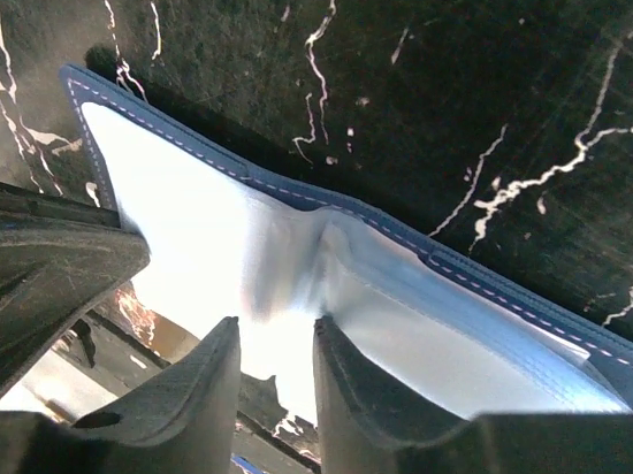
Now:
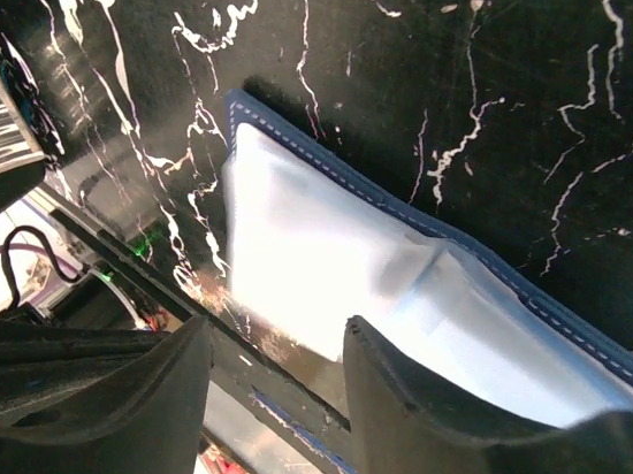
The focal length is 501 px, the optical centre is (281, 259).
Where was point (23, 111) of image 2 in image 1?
out of view
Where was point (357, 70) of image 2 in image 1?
[411, 58]
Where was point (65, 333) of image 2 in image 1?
moved
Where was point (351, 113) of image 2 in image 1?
[381, 114]
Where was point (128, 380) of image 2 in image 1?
on the gripper
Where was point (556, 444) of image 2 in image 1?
on the gripper
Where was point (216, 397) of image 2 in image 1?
[94, 393]
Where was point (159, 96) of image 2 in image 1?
[55, 49]
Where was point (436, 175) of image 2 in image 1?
[488, 207]
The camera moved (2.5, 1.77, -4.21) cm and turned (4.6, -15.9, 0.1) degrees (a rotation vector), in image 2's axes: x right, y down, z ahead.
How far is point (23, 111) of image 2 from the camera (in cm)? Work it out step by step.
Match in image 1: out of view, so can't triangulate
Depth ≈ 29.0 cm
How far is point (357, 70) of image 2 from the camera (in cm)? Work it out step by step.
Match in image 1: (411, 58)
Lens distortion: small
With the camera's turn undone = (411, 58) rotated by (-4.6, 15.9, -0.1) degrees = (568, 82)
Disparity in x = 568 - 357 = 211 px
Pixels from centre = 568 - 281 = 287 px
Depth = (focal length · move right - pixels from centre · move ahead) / disparity = (501 · 2.5 - 287 · (-4.21)) / 211 = (1252.5 - (-1208.27)) / 211 = 2460.77 / 211 = 11.7 cm
